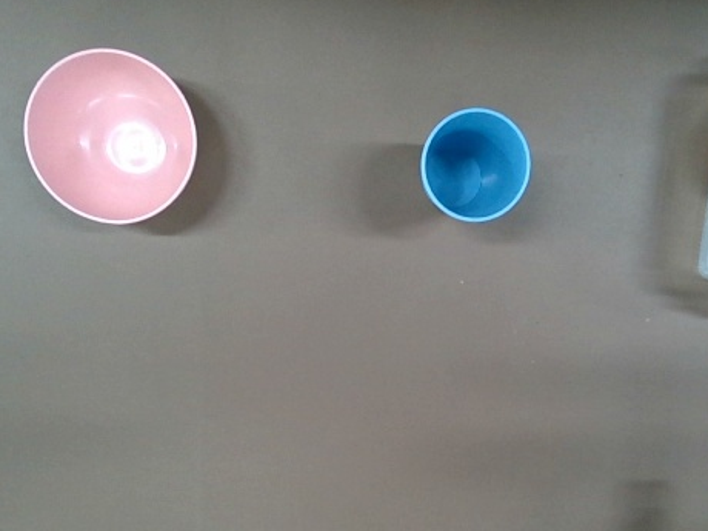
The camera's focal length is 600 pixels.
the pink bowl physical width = 137 mm
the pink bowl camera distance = 519 mm
